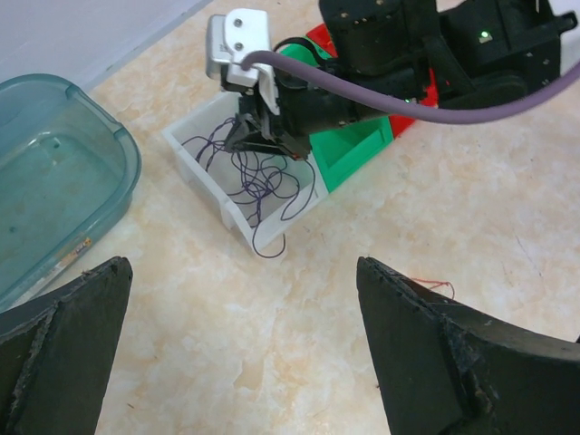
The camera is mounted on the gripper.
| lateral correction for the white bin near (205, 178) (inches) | 1.7 left |
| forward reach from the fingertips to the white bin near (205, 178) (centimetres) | 24.1 |
